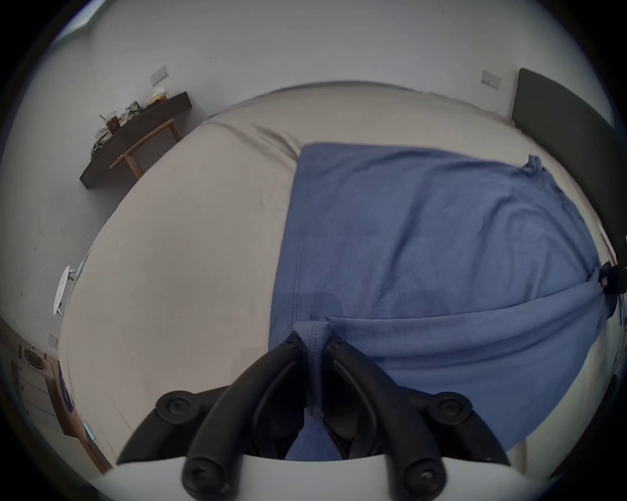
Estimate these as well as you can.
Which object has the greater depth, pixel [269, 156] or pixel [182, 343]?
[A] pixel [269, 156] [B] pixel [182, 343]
A
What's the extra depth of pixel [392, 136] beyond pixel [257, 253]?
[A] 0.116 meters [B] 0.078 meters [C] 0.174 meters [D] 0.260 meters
A
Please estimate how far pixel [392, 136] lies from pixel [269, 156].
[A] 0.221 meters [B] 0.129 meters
A
